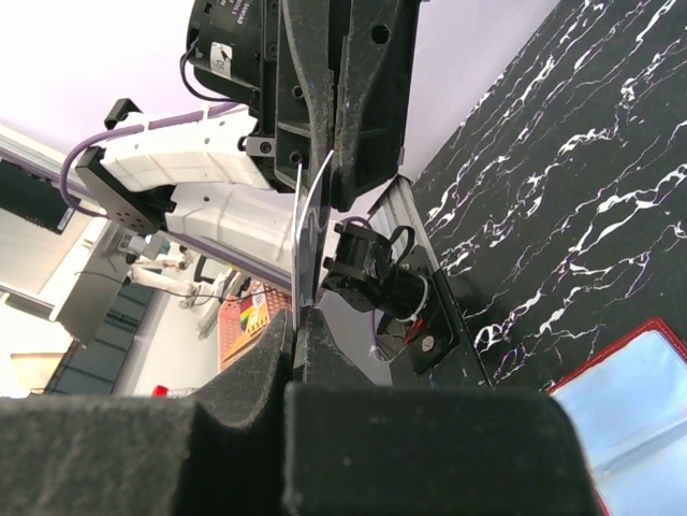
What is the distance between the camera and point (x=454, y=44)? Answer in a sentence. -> The image puts point (x=454, y=44) at a depth of 723 millimetres.
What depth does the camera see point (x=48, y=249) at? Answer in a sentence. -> From the lens, point (x=48, y=249) is about 2880 millimetres away.
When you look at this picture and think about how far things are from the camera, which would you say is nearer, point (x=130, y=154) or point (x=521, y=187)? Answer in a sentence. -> Comparing point (x=130, y=154) and point (x=521, y=187), the smaller distance from the camera belongs to point (x=130, y=154).
